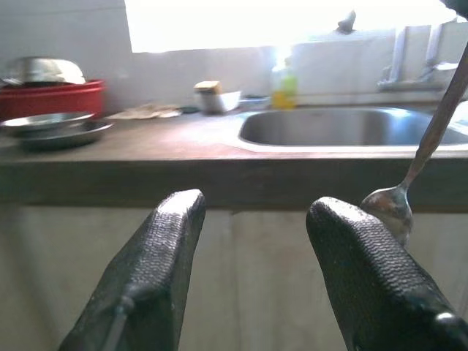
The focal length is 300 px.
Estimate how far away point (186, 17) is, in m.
0.98
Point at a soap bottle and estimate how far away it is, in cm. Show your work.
Pixel: (283, 77)
Endpoints: (283, 109), (285, 58)
Span in the image = sqrt((285 - 283)^2 + (109 - 58)^2) = 51 px
Real span ≈ 14.5 cm
Distance = focal length * real span / span in the image = 300 * 14.5 / 51 = 85.3 cm
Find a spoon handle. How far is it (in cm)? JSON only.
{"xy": [454, 93], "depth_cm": 13.4}
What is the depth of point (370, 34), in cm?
91.0
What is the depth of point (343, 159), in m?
0.41
